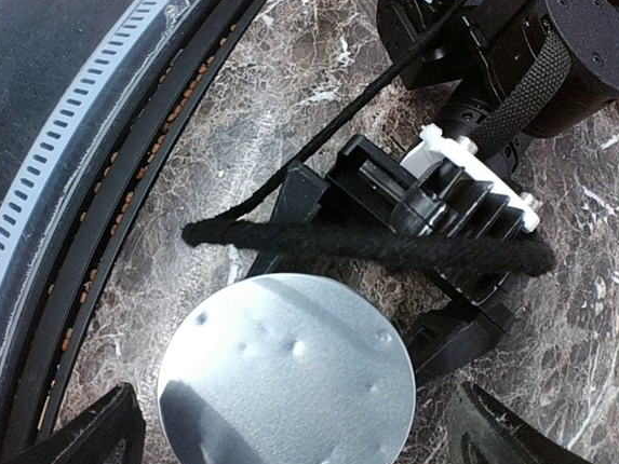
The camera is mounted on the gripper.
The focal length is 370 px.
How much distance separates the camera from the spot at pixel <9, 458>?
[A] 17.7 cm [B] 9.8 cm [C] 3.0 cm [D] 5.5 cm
A
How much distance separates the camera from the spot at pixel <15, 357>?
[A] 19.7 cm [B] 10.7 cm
A
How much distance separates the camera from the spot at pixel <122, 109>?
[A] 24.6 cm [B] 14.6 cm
A
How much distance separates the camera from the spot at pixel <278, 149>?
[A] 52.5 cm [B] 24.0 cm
B
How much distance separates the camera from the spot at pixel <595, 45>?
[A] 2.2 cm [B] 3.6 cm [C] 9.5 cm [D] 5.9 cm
C
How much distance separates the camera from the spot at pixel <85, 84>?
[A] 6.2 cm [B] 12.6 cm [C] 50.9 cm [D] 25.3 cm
D
